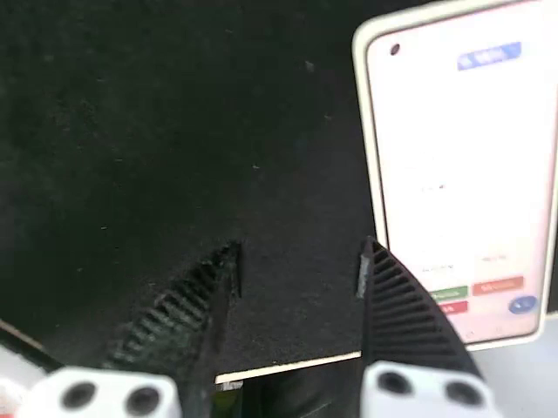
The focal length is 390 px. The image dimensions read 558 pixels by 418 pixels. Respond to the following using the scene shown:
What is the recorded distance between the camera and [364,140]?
0.161 meters

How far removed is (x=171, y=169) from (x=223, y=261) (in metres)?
0.062

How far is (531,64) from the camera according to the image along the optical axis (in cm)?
14.6

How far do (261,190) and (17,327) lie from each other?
154 mm

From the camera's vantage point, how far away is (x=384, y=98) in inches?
6.01

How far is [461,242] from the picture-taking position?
182 mm

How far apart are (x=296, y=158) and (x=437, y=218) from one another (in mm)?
69

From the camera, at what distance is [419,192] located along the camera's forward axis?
0.558ft

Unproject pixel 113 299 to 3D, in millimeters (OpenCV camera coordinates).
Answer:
(-82, 48, 204)

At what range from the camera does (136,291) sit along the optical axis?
20.1 cm

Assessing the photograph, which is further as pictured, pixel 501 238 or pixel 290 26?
pixel 501 238

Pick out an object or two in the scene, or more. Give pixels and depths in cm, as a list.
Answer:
- phone (453, 166): 16.5 cm

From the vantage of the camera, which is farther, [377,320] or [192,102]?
[192,102]

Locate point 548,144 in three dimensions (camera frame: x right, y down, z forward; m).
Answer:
(0.111, -0.024, 0.160)

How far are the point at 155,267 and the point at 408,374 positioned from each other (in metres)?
0.143

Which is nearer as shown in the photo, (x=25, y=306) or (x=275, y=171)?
(x=275, y=171)

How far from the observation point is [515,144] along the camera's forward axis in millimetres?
160

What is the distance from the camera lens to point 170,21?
0.467 feet
